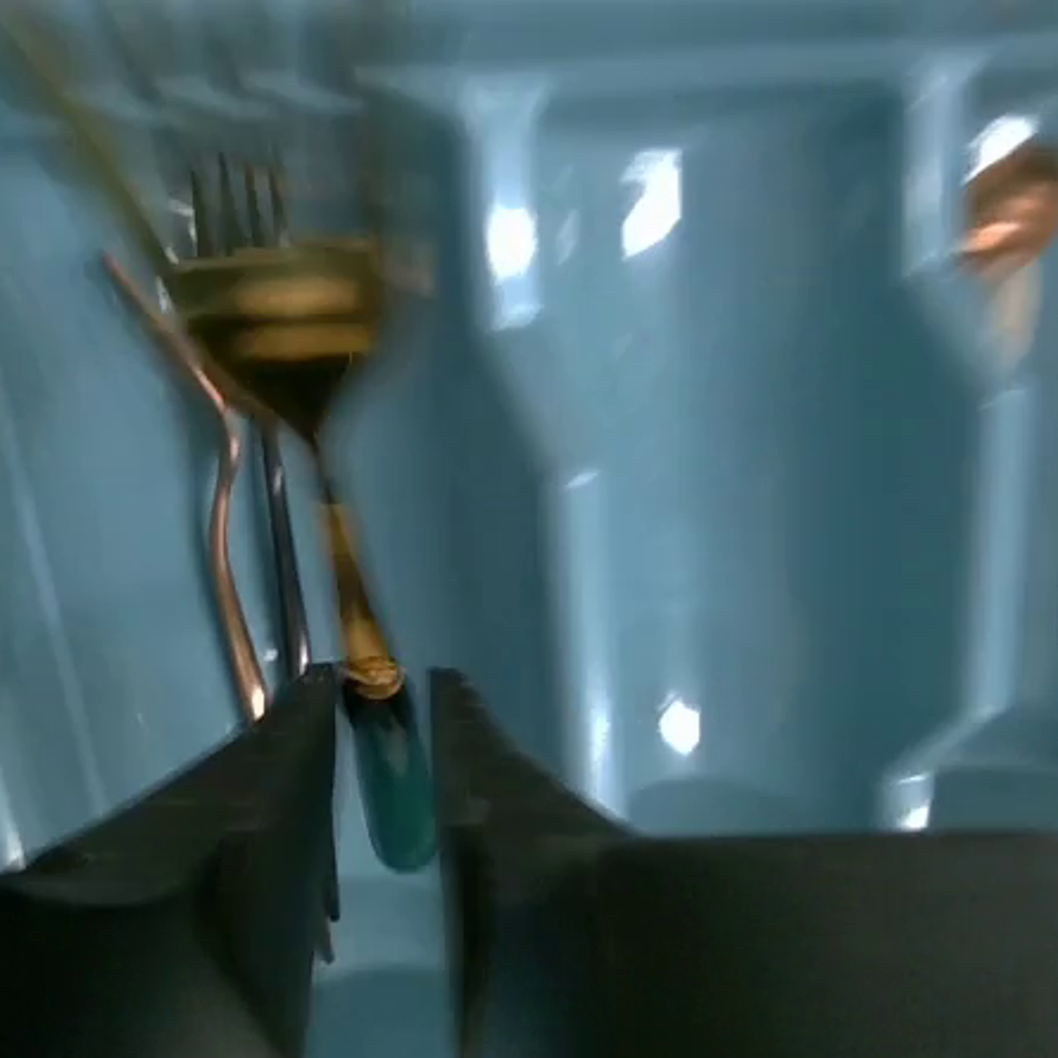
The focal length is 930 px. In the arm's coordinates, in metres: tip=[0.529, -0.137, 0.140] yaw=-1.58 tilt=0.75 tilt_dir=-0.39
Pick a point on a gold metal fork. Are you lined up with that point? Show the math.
Gold metal fork: at (276, 298)
Going straight down, the gripper lands at: (258, 567)
Gap right in the image ≈ 0.003 m
Gap up in the image ≈ 0.068 m
Image right, in the arm's axes = (cos(yaw), sin(yaw)) = (cos(-1.58), sin(-1.58)) = (-0.009, -1.000)
Image up, in the arm's axes = (-sin(yaw), cos(yaw)) = (1.000, -0.009)
Move = gap right × image right + gap up × image up = 0.003 × (-0.009, -1.000) + 0.068 × (1.000, -0.009) = (0.068, -0.004) m
Target = tip + move = (0.529, -0.137) + (0.068, -0.004) = (0.597, -0.141) m
Length of the move = √(0.068² + (-0.004)²) = 0.068 m
Lined up (within 0.02 m)? 0.068 ≥ 0.02, so no
